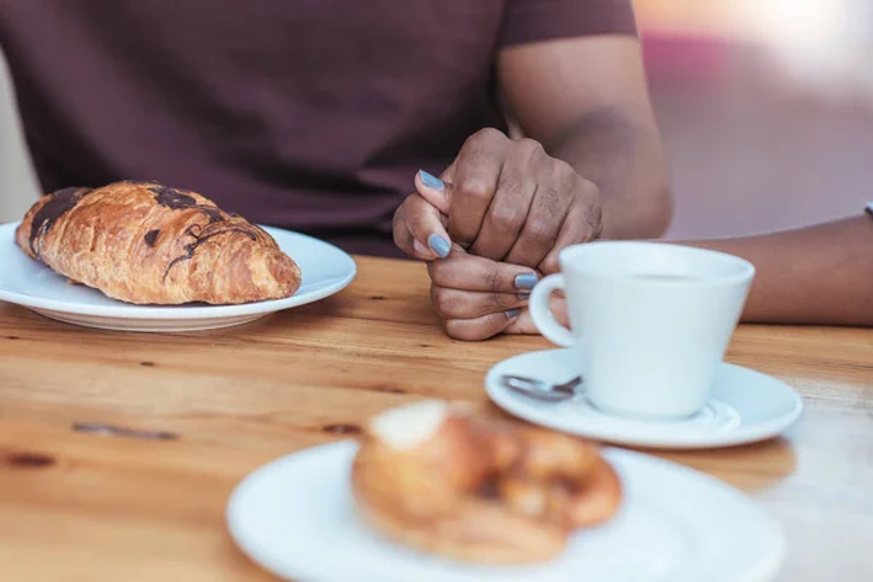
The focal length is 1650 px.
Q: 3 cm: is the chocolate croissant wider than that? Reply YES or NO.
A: YES
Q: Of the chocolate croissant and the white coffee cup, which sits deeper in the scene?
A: The chocolate croissant
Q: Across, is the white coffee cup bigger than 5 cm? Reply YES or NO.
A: YES
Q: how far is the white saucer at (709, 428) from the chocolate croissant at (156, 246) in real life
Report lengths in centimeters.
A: About 35.9 cm
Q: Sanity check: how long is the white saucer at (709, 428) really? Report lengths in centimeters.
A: About 14.6 cm
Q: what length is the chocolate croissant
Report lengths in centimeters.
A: About 16.5 cm
